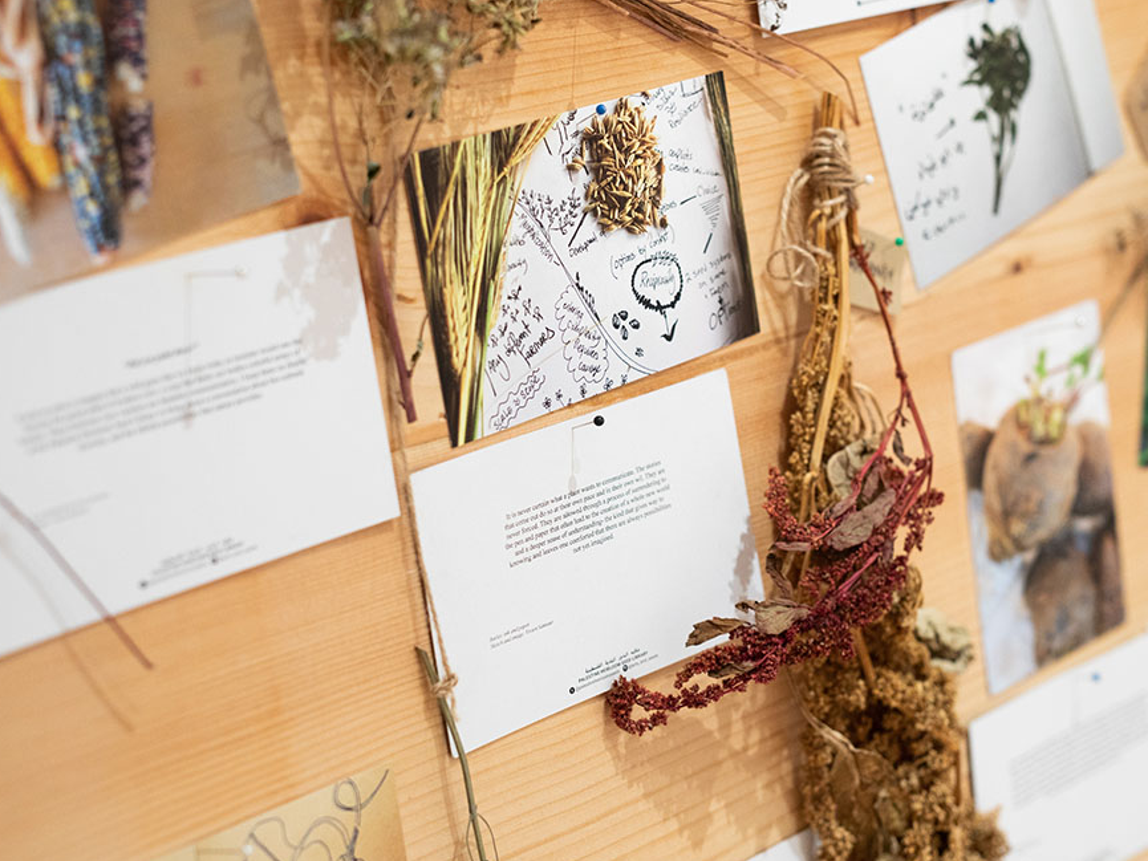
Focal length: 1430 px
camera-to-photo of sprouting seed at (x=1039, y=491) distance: 65.4 cm
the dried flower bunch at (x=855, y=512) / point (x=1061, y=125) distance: 22.6 cm
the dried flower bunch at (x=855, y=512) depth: 53.2 cm
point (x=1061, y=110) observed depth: 64.6 cm
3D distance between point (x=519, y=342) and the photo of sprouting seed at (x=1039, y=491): 28.2 cm
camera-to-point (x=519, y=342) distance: 49.7 cm
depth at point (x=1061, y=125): 64.7 cm
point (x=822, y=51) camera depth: 56.6 cm
